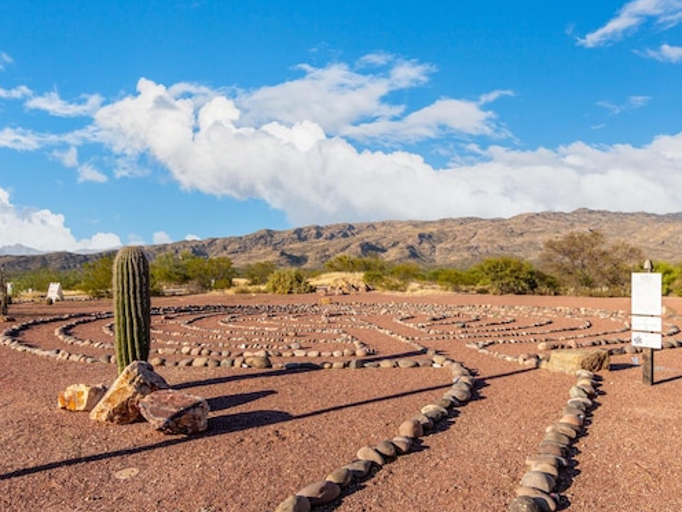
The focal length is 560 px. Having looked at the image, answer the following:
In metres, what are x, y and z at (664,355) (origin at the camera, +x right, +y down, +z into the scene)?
(6.50, 2.00, 10.92)

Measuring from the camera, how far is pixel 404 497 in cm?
467

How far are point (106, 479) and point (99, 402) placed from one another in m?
2.05

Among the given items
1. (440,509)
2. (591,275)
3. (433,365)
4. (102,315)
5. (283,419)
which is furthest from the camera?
(591,275)

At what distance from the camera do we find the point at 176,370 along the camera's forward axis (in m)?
10.2

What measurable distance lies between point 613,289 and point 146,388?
29913 millimetres

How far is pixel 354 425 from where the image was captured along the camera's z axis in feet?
21.8

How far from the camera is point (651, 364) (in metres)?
8.44

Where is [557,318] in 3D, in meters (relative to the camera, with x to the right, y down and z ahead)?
(7.20, 2.08, 18.23)

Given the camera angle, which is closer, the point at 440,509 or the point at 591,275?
the point at 440,509

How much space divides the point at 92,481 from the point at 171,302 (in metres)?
23.1

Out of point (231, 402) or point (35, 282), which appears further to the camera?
point (35, 282)

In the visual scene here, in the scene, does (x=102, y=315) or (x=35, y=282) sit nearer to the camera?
(x=102, y=315)

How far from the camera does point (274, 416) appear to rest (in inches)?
283

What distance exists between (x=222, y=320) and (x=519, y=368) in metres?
11.1

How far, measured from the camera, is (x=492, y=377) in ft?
30.6

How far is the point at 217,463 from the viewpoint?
5.55 m

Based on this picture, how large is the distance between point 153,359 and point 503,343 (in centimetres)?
768

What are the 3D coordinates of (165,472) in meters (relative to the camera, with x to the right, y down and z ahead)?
(-1.65, 2.05, 5.32)

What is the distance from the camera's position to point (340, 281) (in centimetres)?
3642

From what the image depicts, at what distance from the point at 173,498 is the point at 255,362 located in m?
5.63

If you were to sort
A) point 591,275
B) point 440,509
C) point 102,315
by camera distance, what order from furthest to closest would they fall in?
point 591,275 > point 102,315 > point 440,509

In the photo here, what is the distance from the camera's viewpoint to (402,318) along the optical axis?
18112 millimetres
